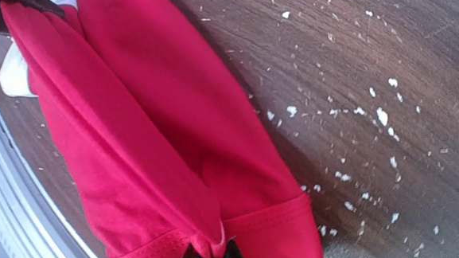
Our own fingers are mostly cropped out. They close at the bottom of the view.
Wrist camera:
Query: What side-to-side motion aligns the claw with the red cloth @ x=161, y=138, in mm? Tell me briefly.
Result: About 19 millimetres to the left, I think.
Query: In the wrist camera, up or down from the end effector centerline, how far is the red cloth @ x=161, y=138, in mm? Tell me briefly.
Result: Should be 36 millimetres up.
